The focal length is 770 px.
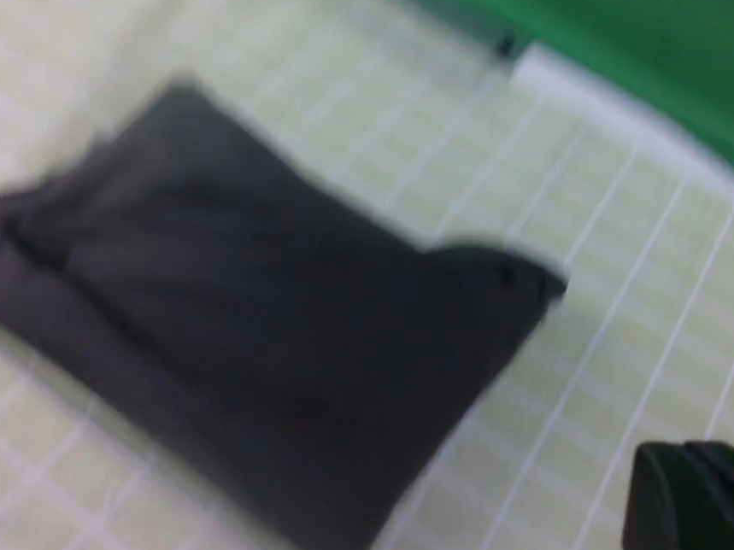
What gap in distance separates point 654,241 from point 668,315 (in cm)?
7.4

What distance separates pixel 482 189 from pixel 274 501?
12.38 inches

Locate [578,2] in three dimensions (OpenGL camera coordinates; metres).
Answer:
(0.196, 0.252, -0.717)

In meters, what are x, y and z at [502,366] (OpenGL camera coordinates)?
(0.093, -0.063, -0.526)

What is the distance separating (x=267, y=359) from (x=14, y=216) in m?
0.21

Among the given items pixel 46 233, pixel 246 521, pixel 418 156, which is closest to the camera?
pixel 246 521

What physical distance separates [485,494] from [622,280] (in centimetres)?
22.1

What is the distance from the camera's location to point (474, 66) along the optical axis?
0.73 meters

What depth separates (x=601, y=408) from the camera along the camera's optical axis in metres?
0.54

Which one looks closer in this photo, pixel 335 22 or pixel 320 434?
pixel 320 434

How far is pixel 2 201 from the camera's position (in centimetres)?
55.4

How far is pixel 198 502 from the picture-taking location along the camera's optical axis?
1.513 feet

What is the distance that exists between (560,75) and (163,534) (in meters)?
0.54

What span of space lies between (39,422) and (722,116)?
0.61 metres

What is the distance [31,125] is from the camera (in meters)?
0.62

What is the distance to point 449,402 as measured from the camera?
1.607 feet

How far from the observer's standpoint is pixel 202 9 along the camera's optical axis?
2.376 feet

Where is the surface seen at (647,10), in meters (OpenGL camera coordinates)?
(0.248, 0.234, -0.684)

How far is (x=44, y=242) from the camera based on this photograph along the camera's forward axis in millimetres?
531

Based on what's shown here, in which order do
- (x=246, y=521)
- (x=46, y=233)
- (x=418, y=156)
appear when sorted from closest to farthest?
1. (x=246, y=521)
2. (x=46, y=233)
3. (x=418, y=156)

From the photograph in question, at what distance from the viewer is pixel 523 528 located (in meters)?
0.48

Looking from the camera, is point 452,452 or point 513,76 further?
point 513,76
